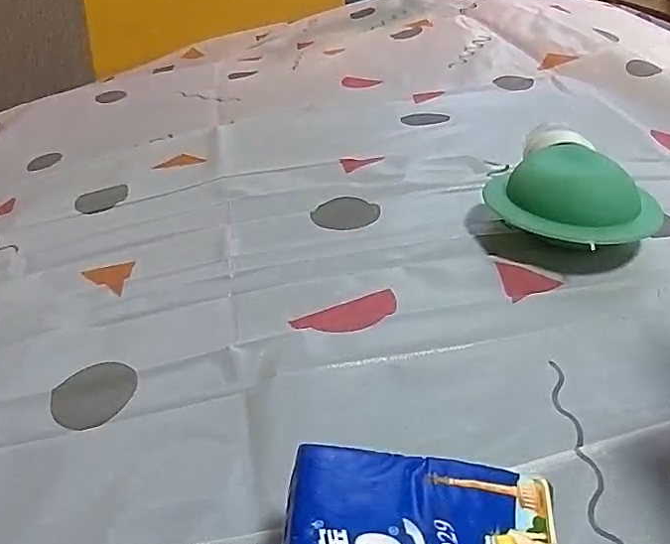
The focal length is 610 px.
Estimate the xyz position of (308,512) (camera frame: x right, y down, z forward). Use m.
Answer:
(-0.005, 0.042, 0.102)

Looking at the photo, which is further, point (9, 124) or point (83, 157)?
point (9, 124)

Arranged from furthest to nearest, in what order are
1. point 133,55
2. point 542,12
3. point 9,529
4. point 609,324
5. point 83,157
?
point 133,55, point 542,12, point 83,157, point 609,324, point 9,529

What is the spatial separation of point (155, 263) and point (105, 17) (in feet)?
2.527

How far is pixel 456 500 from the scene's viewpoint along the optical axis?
10.7cm

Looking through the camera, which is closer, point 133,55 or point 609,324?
point 609,324

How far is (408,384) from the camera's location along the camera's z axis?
17.6cm

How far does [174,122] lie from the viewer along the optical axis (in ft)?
1.603

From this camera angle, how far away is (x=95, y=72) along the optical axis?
0.876 m

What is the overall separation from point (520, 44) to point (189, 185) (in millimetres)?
326

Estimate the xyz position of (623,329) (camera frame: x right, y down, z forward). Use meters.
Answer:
(0.098, 0.016, 0.192)

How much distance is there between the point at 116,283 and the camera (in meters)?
0.247

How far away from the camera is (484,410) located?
0.164 metres

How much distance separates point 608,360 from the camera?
0.178 meters

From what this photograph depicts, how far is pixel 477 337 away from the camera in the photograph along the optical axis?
0.193 m

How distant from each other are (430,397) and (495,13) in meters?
0.501

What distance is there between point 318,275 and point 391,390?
7.1 centimetres

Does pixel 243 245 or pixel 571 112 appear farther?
pixel 571 112

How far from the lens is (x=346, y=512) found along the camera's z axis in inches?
4.03

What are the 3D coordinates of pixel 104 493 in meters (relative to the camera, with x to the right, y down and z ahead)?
(-0.064, 0.056, 0.149)

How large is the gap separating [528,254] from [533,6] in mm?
420

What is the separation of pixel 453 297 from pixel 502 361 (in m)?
0.039

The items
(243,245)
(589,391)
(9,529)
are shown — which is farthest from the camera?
(243,245)
